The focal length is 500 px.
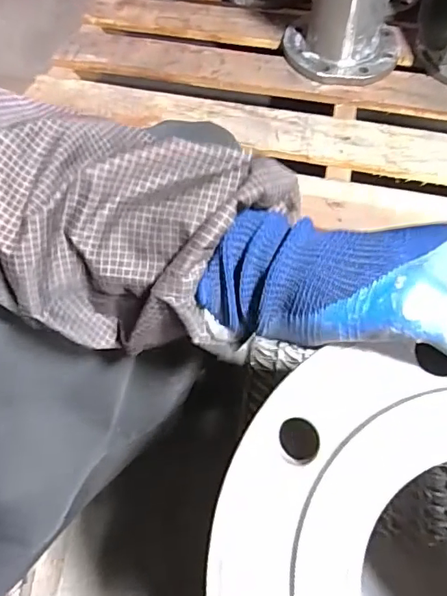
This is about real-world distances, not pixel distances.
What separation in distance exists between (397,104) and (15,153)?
0.75m

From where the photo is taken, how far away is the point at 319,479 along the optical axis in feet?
0.69

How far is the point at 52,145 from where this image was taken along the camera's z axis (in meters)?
0.24

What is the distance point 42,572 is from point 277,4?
39.32 inches

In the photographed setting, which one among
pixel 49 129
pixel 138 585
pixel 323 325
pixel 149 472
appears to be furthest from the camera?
pixel 149 472

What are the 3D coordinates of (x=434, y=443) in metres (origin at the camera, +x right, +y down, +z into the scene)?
(0.083, 0.054, 0.200)

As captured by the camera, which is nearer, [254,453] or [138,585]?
[254,453]

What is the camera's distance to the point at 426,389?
0.669ft

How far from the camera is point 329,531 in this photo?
0.678 ft

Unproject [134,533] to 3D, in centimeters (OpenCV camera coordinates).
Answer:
(-10.9, 28.5, 67.7)

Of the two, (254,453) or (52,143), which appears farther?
(52,143)

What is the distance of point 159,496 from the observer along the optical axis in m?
0.70

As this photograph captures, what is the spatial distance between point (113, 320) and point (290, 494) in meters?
0.13

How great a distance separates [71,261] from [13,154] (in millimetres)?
57

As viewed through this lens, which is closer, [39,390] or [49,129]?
[49,129]

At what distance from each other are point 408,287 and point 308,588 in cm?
12.1

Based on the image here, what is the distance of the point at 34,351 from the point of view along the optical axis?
12.36 inches

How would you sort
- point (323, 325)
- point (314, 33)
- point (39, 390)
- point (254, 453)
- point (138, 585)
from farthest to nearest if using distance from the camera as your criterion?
point (314, 33) > point (138, 585) > point (39, 390) > point (254, 453) > point (323, 325)

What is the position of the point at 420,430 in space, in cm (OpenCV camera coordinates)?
(7.8, 5.0, 20.1)

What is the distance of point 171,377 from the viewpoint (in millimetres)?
347

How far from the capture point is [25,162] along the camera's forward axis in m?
0.23

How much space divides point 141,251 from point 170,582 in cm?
54.0

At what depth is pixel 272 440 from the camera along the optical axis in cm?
21.6
